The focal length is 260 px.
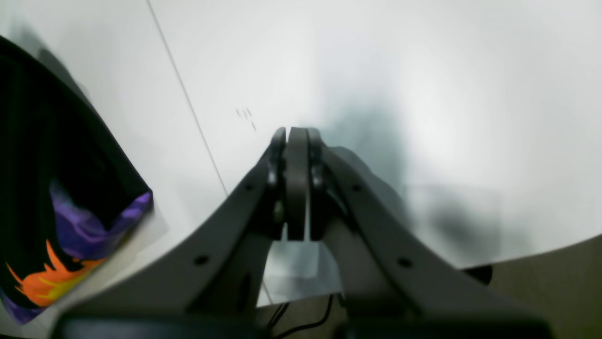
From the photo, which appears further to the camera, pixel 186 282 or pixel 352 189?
pixel 352 189

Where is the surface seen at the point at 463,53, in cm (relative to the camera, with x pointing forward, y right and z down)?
(12.0, 7.6, -5.4)

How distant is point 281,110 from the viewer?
0.490ft

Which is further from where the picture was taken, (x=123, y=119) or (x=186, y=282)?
(x=123, y=119)

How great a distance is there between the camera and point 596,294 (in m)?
0.674

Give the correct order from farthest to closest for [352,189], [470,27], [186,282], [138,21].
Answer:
[138,21], [470,27], [352,189], [186,282]

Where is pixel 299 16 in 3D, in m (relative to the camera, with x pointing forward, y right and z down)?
(0.138, -0.001, -0.082)

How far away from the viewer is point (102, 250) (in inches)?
7.26

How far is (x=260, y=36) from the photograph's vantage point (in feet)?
0.477

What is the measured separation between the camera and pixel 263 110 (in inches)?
6.01

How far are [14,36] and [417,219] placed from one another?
1.082ft

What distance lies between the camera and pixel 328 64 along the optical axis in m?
0.138

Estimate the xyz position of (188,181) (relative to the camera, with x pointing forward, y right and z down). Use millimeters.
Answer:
(178, -78, 8)

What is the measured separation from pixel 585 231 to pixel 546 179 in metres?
0.031

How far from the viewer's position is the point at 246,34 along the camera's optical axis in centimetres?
14.7

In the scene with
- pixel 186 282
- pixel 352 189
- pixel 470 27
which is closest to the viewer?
pixel 186 282

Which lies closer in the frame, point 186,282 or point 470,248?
point 186,282

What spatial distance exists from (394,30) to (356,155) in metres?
0.064

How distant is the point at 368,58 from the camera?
132mm

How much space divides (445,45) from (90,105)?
23.7 centimetres

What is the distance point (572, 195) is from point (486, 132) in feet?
0.156

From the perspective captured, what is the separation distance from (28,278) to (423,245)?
0.284 metres

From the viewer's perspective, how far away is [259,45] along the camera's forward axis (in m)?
0.146
